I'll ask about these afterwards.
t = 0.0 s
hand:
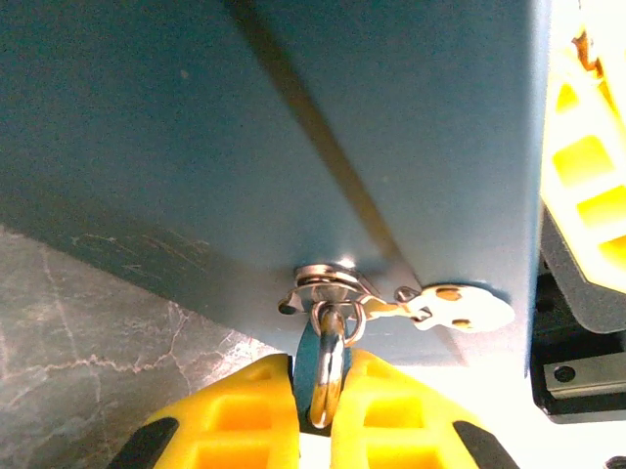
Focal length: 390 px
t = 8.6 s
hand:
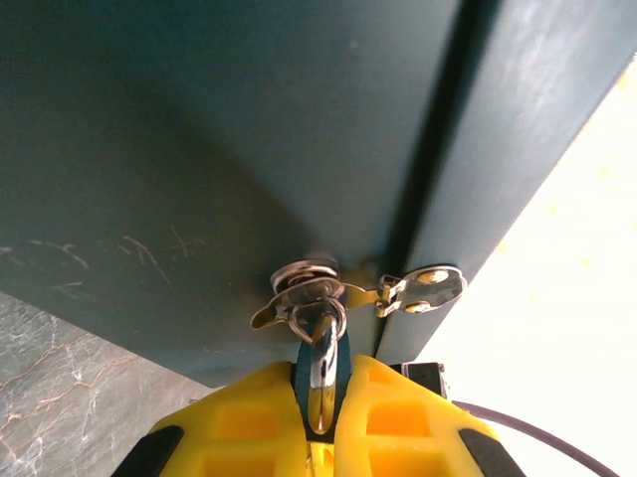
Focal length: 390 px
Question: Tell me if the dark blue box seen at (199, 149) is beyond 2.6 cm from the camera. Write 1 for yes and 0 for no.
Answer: 1

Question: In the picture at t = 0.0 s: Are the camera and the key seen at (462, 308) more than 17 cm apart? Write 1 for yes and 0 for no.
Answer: 0

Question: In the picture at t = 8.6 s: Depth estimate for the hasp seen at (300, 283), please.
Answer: 7.9 cm.

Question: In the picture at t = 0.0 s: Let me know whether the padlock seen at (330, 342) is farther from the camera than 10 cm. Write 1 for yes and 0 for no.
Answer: 0

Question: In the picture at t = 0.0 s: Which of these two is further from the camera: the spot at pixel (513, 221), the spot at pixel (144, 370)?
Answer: The spot at pixel (144, 370).

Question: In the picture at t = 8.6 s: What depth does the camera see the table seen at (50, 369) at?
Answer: 13.4 cm.

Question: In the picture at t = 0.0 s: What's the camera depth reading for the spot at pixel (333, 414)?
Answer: 6.7 cm.

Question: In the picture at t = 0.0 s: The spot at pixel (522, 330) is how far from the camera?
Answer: 8.8 cm.

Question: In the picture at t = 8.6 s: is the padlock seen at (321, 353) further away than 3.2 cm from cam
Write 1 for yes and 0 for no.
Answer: 1

